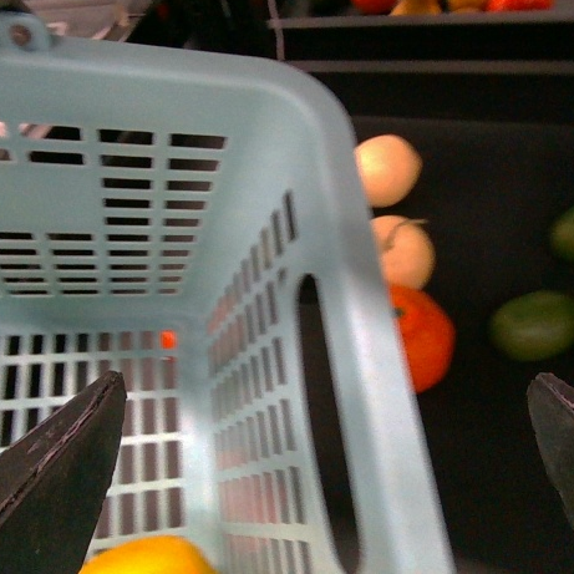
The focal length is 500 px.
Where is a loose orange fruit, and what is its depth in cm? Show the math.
Position in the image: (420, 338)
Edge pixels: (416, 289), (439, 381)
Size in pixels = sqrt((439 - 416)**2 + (381 - 289)**2) = 95 px
True size ~ 7.9 cm
Depth = focal length * true size / size in pixels = 500 * 7.9 / 95 = 41.6 cm
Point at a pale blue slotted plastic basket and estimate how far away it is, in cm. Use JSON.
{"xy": [364, 300], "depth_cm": 16.9}
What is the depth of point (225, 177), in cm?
23.5
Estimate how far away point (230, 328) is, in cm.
28.4
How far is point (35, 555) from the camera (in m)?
0.07
